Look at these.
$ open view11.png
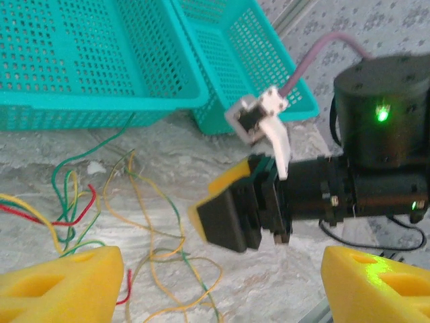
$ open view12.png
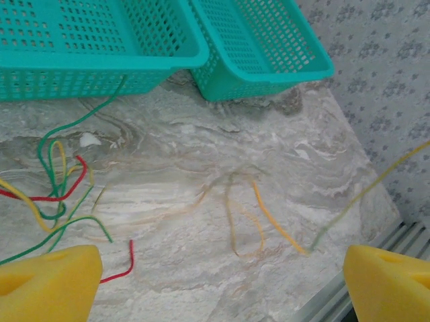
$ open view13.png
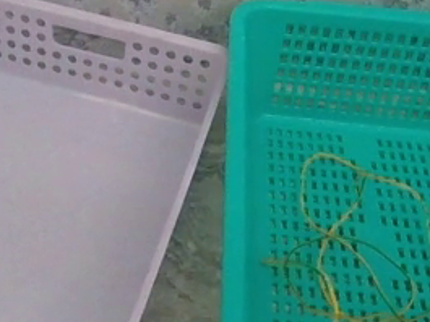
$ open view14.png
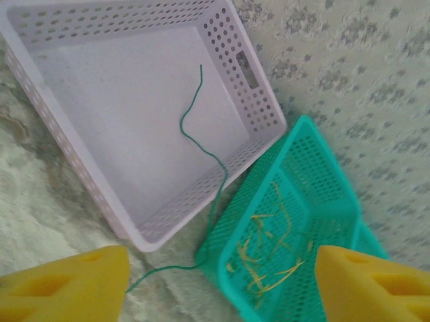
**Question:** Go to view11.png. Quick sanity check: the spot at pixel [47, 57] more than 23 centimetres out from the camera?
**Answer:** Yes

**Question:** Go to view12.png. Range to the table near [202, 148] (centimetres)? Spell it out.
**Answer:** Thirty-eight centimetres

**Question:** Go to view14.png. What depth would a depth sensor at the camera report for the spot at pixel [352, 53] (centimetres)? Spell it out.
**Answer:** Forty-one centimetres

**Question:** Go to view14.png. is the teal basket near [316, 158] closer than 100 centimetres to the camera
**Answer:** Yes

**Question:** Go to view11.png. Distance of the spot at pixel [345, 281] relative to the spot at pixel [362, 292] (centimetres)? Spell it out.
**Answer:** One centimetre

